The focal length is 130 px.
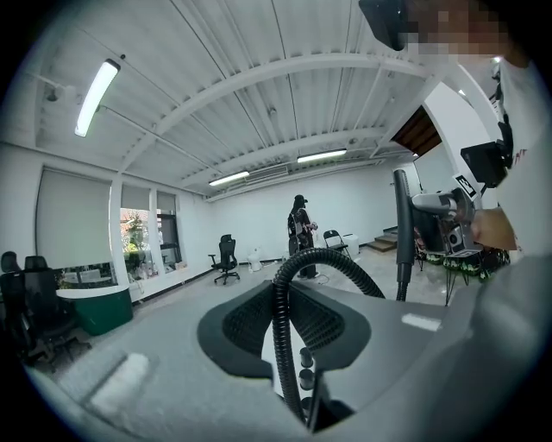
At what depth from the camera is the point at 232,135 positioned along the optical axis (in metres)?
2.046

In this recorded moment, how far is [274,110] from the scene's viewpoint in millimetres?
1636

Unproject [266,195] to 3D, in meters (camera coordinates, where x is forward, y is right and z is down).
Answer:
(4.106, -0.310, -0.711)

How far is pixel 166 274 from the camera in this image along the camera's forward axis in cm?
240.3

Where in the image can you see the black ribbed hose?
(280, 346)

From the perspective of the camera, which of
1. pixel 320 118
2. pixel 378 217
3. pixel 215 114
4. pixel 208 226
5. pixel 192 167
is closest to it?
pixel 215 114

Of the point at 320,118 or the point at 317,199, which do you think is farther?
the point at 317,199

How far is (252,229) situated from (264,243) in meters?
0.612

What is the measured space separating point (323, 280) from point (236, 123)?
3.064 m

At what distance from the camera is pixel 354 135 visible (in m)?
2.233

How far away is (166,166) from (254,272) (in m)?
3.445

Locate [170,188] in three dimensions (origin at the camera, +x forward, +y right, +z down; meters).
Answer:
(3.018, -2.981, -0.818)

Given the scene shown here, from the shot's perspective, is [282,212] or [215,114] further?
[282,212]

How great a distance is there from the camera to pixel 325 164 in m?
3.844

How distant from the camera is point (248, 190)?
420.5 centimetres

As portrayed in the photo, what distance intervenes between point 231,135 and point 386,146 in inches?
146.34

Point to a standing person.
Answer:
(299, 227)

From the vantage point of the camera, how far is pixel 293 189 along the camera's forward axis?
396.8 cm

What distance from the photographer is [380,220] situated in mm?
3442
